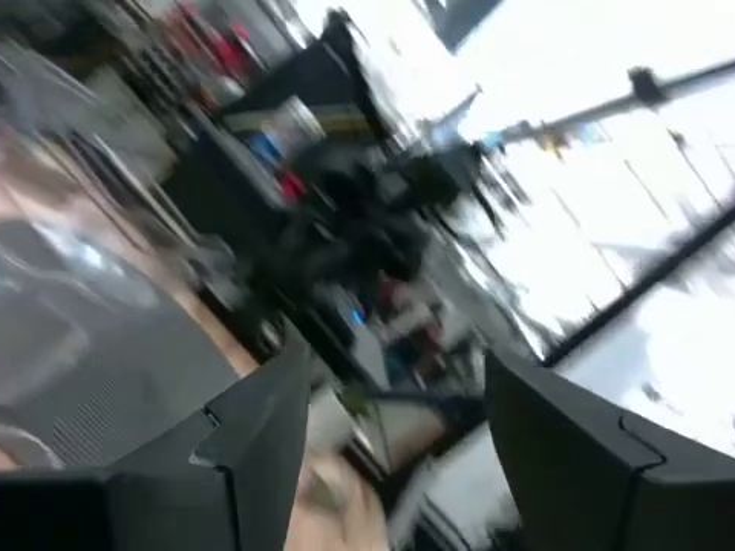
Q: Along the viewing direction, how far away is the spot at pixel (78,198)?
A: 48.8 cm
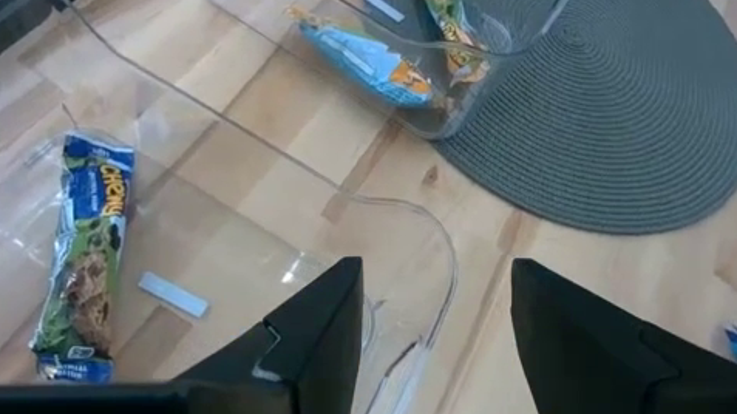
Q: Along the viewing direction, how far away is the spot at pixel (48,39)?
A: 33.7 cm
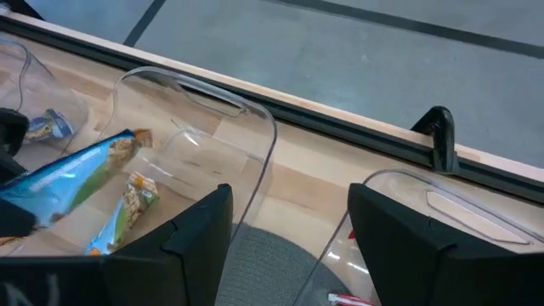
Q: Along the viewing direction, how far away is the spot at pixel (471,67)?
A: 130.6 cm
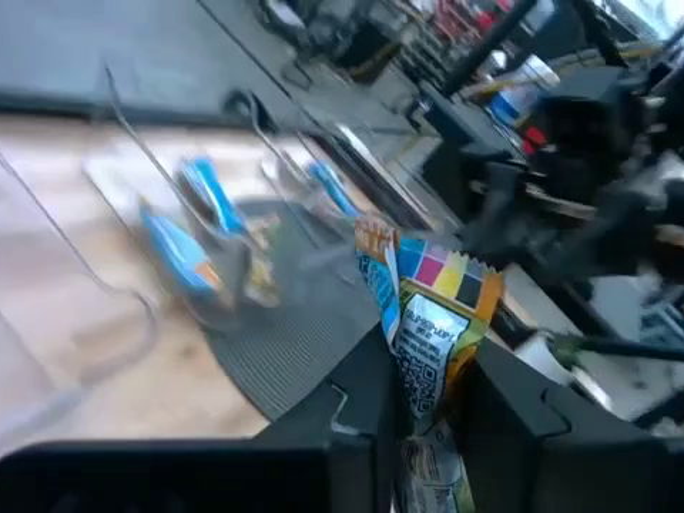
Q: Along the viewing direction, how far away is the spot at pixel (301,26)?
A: 396.0 cm
